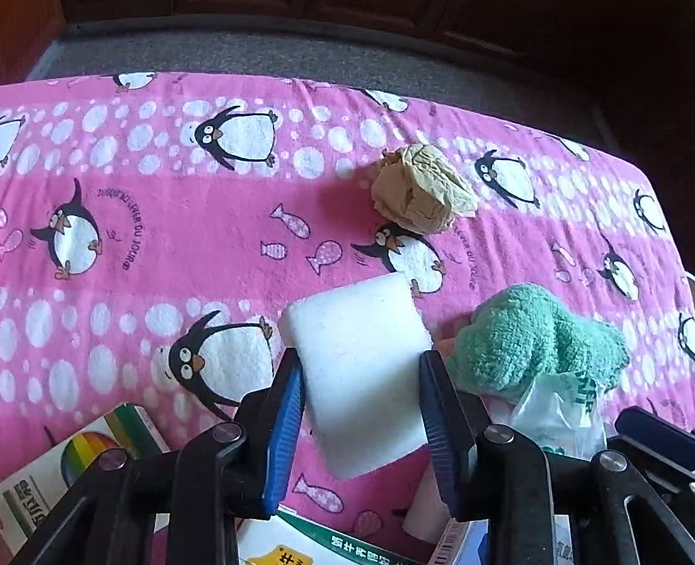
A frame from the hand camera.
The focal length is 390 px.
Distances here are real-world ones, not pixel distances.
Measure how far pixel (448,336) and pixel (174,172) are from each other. Roughly 7.1 inches.
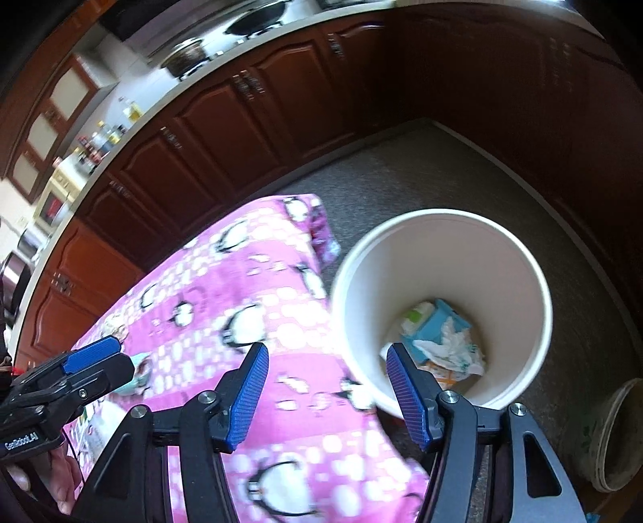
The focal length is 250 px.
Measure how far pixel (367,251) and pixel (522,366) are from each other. Roughly 9.7 inches.
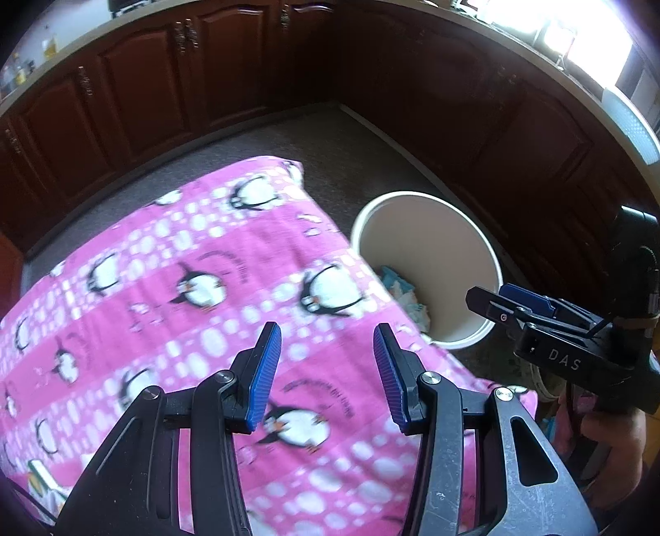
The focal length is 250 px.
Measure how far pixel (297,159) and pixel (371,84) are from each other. Roughly 22.0 inches.
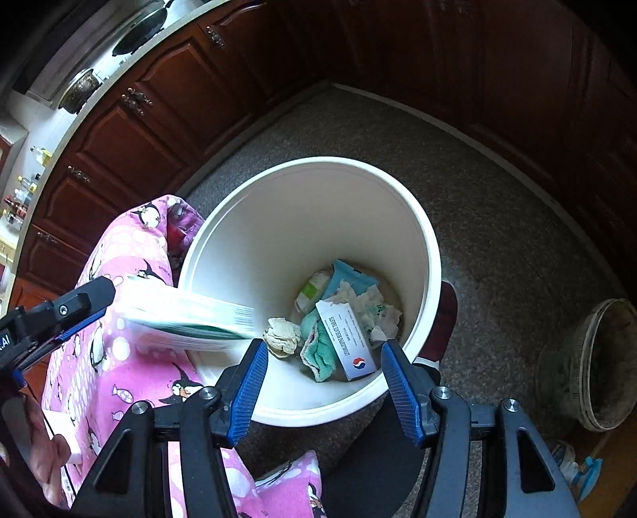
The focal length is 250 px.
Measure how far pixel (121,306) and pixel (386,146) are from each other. Roughly 36.3 inches.
